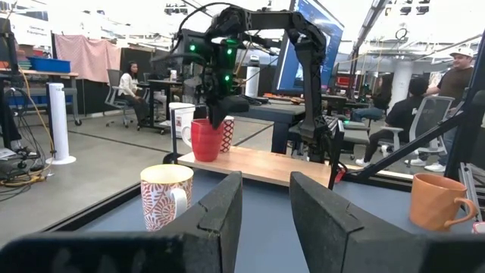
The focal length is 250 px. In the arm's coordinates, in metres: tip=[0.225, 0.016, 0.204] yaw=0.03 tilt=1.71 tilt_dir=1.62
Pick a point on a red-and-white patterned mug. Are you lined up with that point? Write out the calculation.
Red-and-white patterned mug: pixel (167, 178)
Spot straight below the gripper: below the picture
Offset right in the picture ≈ -0.120 m
Offset up in the picture ≈ 0.260 m
Picture right, in the arm's axes = (cos(yaw), sin(yaw)) = (cos(0.03), sin(0.03)) = (1.000, 0.030)
Picture up, in the arm's axes = (-sin(yaw), cos(yaw)) = (-0.030, 1.000)
Move = offset right × picture right + offset up × picture up = -0.120 × (1.000, 0.030) + 0.260 × (-0.030, 1.000) = (-0.128, 0.256) m
New position = tip + move = (0.225, 0.016) + (-0.128, 0.256) = (0.097, 0.272) m
Distance to move = √((-0.128)² + 0.256²) = 0.286 m
Lined up (within 0.02 m)? 0.286 ≥ 0.02, so no
